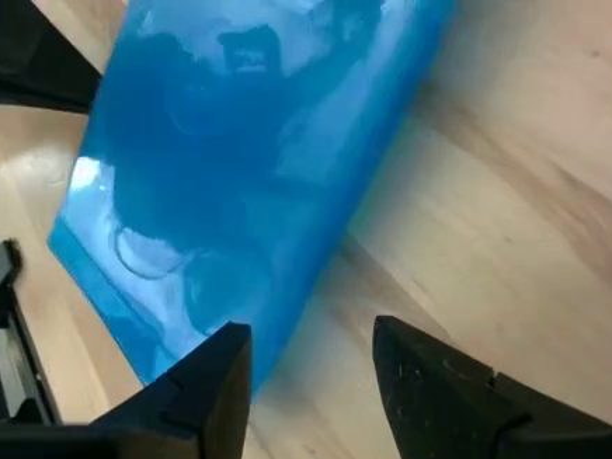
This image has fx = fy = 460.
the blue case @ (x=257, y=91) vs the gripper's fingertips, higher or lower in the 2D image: Higher.
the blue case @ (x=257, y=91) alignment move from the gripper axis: Left by 0.015 m, then up by 0.054 m.
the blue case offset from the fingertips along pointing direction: 0.049 m.
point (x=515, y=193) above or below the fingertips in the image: Above.
